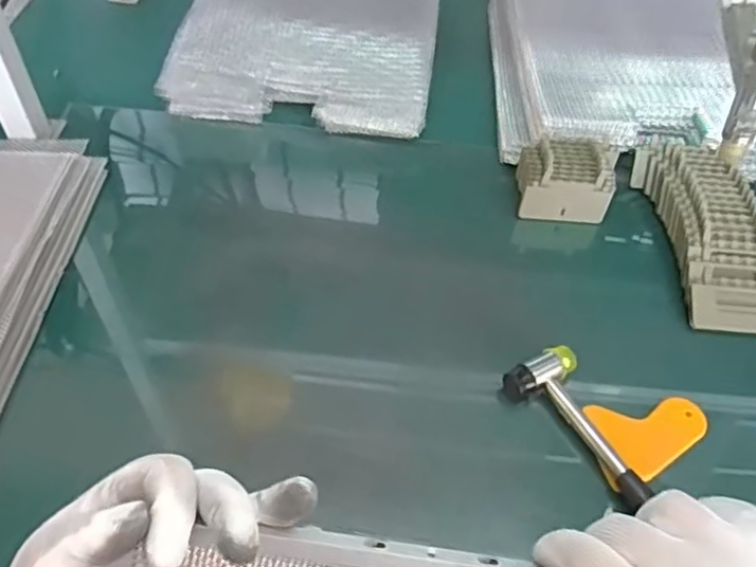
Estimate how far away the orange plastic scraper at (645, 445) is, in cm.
51.8
